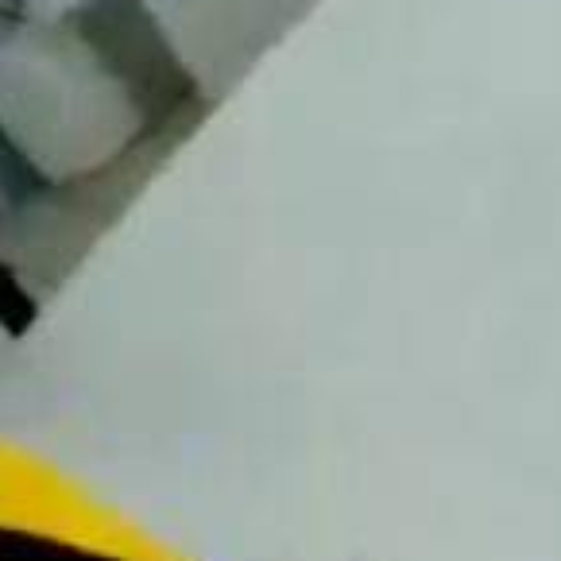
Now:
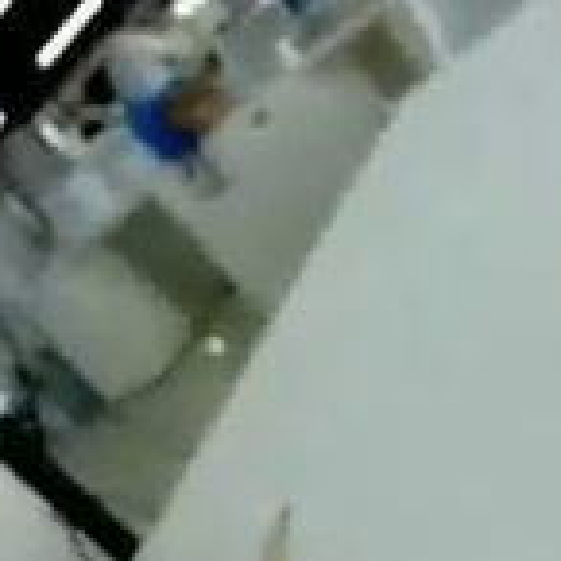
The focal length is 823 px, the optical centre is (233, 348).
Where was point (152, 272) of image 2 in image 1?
[116, 61]
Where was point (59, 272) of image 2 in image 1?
[21, 48]
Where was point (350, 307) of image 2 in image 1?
[314, 99]
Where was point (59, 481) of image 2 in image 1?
out of view
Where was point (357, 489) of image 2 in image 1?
[290, 286]
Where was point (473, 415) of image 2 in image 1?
[440, 225]
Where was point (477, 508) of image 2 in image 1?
[431, 329]
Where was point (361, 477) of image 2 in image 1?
[296, 274]
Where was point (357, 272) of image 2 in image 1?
[329, 66]
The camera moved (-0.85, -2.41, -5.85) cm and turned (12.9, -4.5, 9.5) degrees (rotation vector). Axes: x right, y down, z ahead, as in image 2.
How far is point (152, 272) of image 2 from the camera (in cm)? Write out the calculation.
Match in image 1: (116, 61)
Lens distortion: too large to triangulate
Depth: about 354.1 cm
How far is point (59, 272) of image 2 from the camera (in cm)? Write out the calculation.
Match in image 1: (21, 48)
Lens distortion: too large to triangulate
Depth: about 354.5 cm
